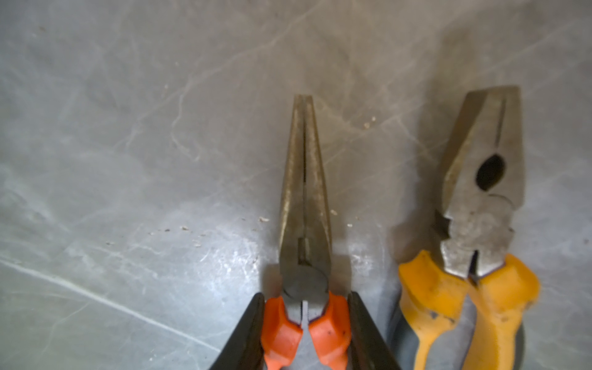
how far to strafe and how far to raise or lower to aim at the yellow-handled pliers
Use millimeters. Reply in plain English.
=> 57 mm to the right and 32 mm up in the gripper's frame.
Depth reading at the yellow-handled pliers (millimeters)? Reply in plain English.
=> I'd say 73 mm.
